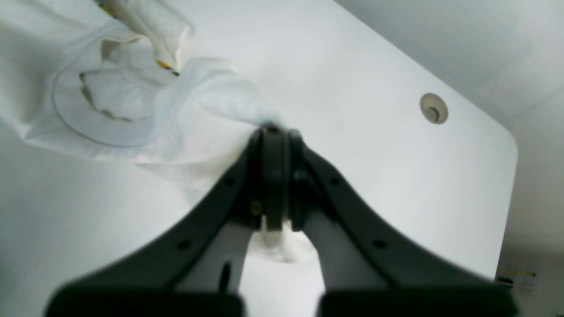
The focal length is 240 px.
**Question:** How far from the camera would you say pixel <525, 165> is, in cm?
**Answer:** 66.0 cm.

**Question:** Distance of pixel <113, 164> from camera < 20 cm? Reply YES or NO.
**Answer:** NO.

**Question:** Depth reading at pixel <222, 21>, in cm?
**Answer:** 38.3 cm.

**Question:** Is the camera more than 80 cm away from pixel <488, 250>? Reply YES or NO.
**Answer:** NO.

**Question:** how much further is pixel <468, 44> than pixel <389, 159> from the cam
Measure in cm.
**Answer:** 7.4 cm.

**Question:** Looking at this photo, what's the depth of pixel <182, 200>, in cm?
**Answer:** 31.2 cm.

